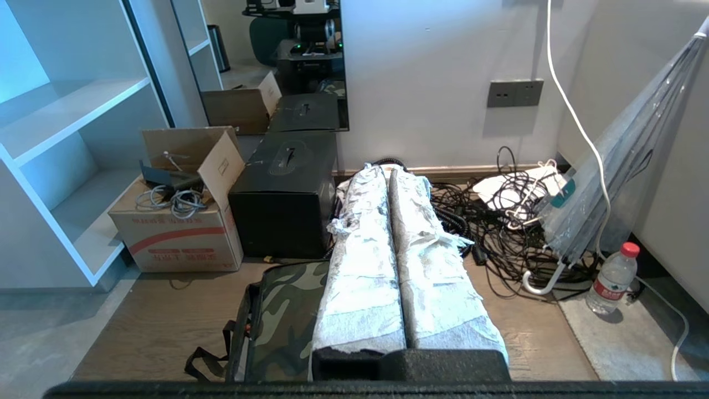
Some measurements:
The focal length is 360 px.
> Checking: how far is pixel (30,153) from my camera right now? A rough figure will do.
28in
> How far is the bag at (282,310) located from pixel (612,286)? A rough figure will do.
29in
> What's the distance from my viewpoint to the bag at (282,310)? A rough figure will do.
28in
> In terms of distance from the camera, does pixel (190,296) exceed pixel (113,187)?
no
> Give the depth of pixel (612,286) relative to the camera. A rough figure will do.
31in
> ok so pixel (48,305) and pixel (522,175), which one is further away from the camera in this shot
pixel (522,175)
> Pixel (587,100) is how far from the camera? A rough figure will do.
41in
